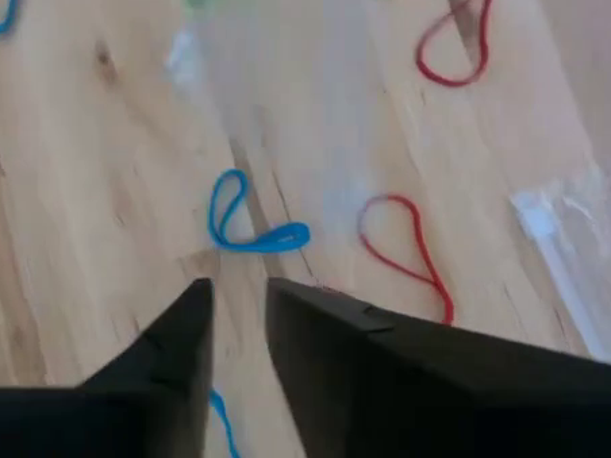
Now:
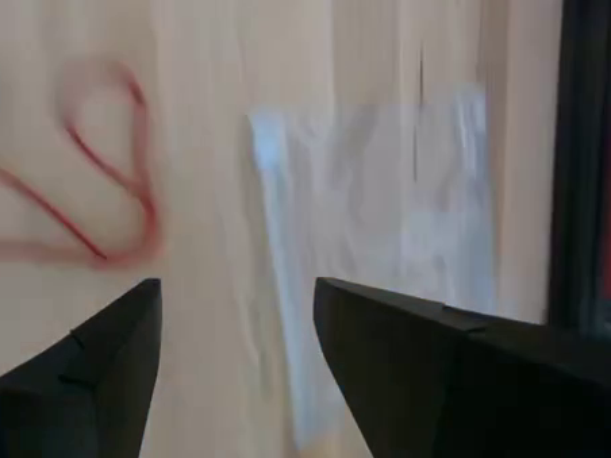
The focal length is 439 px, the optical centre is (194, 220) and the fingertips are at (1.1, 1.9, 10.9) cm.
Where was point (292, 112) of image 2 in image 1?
[552, 181]
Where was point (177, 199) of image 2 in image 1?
[467, 284]
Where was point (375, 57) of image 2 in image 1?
out of view
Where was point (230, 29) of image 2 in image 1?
[474, 134]
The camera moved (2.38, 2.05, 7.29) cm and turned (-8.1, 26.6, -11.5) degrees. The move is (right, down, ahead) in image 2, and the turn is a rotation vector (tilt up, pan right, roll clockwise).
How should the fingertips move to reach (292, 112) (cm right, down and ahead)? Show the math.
Match in image 1: (552, 181)
Lens distortion: small
With the camera's turn undone = (552, 181) rotated by (8.1, -26.6, 11.5) degrees = (301, 172)
Parallax in y = 172 - 112 = 60 px
Pixels from centre = 172 - 220 = -48 px
Depth = (focal length × move down - pixels from centre × move ahead) / parallax = (439 × 2.05 - (-48) × 7.29) / 60 = (899.95 - (-349.92)) / 60 = 1249.87 / 60 = 20.8 cm
Right of the camera = (x - centre x) × depth / focal length = (292 - 194) × 20.8 / 439 = 4.6 cm
Down from the camera = (y - centre y) × depth / focal length = (112 - 220) × 20.8 / 439 = -5.1 cm
Offset = (right, down, depth) - fingertips = (4.6, -5.1, 20.8) - (1.1, 1.9, 10.9) = (3.5, -7.0, 9.9) cm
Between the fingers? no
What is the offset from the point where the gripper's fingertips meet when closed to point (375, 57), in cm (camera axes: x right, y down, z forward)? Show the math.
Match in image 1: out of view, so can't triangulate
Depth by eye ≈ 21.7 cm
Right of the camera ≈ 9.0 cm
Down from the camera ≈ -8.2 cm
Offset = (right, down, depth) - fingertips = (9.0, -8.2, 21.7) - (1.1, 1.9, 10.9) = (7.9, -10.1, 10.8) cm
Between the fingers? no
